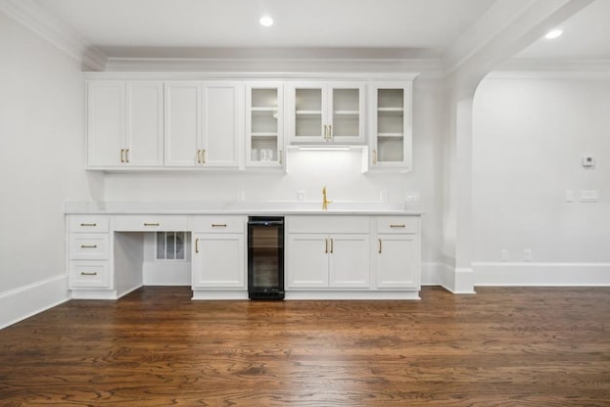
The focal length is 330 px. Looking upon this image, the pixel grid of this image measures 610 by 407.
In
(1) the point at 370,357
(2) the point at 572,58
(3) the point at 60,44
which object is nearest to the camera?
(1) the point at 370,357

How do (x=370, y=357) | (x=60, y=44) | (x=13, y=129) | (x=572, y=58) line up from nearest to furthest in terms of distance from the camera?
1. (x=370, y=357)
2. (x=13, y=129)
3. (x=60, y=44)
4. (x=572, y=58)

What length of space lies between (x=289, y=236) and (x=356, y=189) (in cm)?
115

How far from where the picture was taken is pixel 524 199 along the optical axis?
406 centimetres

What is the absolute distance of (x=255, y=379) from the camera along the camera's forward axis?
1.92m

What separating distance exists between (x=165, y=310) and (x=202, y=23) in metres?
2.75

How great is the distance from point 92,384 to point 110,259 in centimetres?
176

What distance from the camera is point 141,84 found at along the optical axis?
363cm

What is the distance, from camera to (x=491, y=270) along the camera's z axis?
13.3ft

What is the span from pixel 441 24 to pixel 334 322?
116 inches

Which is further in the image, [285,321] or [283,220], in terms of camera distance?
[283,220]

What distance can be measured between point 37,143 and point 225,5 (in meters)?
2.10

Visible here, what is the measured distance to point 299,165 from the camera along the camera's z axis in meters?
4.04

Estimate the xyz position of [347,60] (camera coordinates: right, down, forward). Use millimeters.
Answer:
(492, -1678, 3872)

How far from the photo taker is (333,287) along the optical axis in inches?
134

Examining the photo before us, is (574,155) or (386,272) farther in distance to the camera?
(574,155)

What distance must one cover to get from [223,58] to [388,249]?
2861 mm

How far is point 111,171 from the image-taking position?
3958mm

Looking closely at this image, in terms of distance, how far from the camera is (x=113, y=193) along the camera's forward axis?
13.1 feet

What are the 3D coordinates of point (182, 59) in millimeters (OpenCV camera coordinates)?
(-1438, -1697, 3887)

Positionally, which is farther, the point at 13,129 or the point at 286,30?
the point at 286,30

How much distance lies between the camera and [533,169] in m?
4.05

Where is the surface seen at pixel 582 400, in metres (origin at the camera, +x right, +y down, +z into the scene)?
(1.45, 1.03, 1.74)
